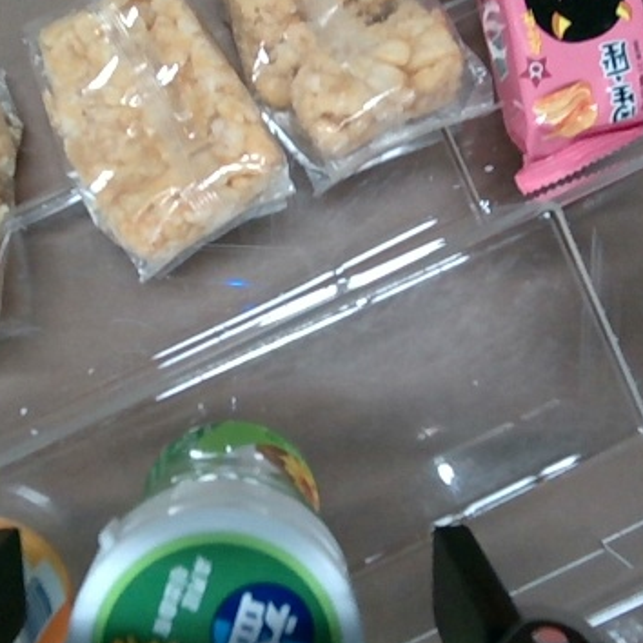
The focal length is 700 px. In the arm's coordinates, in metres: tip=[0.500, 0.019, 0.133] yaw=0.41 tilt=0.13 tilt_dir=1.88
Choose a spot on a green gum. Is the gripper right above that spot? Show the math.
Green gum: at (217, 629)
Spot straight below the gripper: (234, 533)
Error right in the image ≈ -0.001 m
Error up in the image ≈ -0.007 m
Image right, in the arm's axes = (cos(yaw), sin(yaw)) = (cos(0.41), sin(0.41)) = (0.917, 0.399)
Image up, in the arm's axes = (-sin(yaw), cos(yaw)) = (-0.399, 0.917)
Move = error right * image right + error up * image up = -0.001 * (0.917, 0.399) + (-0.007) * (-0.399, 0.917) = (0.002, -0.007) m
Goal = tip + move = (0.500, 0.019) + (0.002, -0.007) = (0.502, 0.012) m
Length of the move = sqrt(0.002^2 + (-0.007)^2) = 0.007 m
Lined up (within 0.02 m)? 0.007 < 0.02, so yes
